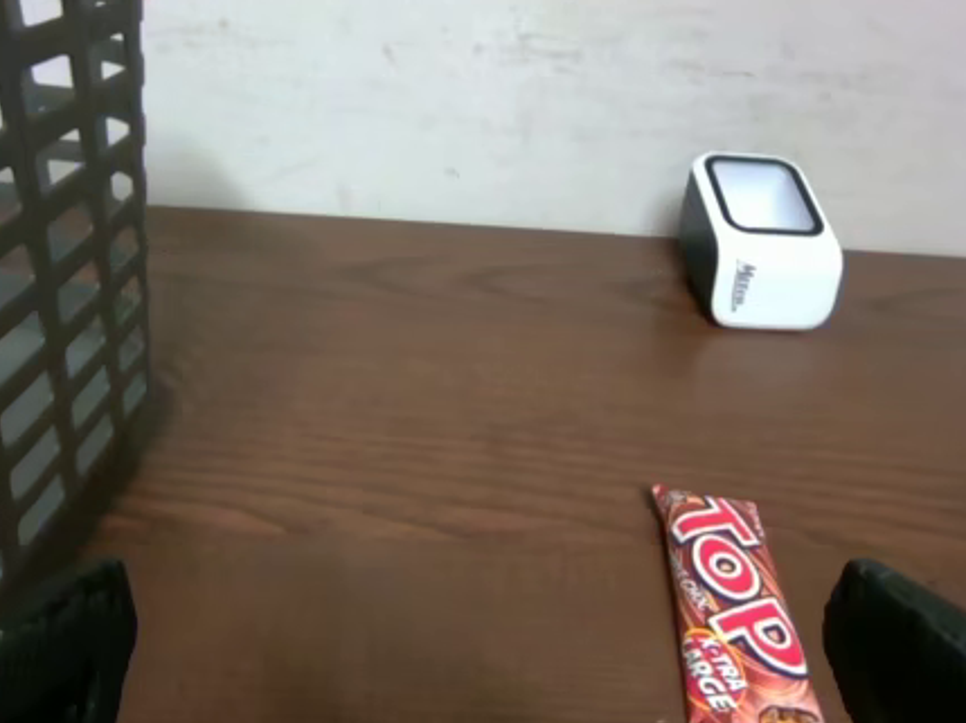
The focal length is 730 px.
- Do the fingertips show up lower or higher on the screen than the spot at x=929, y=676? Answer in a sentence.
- In the photo, the fingertips appear higher than the spot at x=929, y=676.
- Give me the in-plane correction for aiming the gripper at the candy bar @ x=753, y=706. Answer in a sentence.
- 9.6cm to the right and 15.2cm down should do it.
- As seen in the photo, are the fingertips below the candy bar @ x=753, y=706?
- No.
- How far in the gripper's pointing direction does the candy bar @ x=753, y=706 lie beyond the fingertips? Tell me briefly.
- Roughly 9.9cm ahead of the tips.
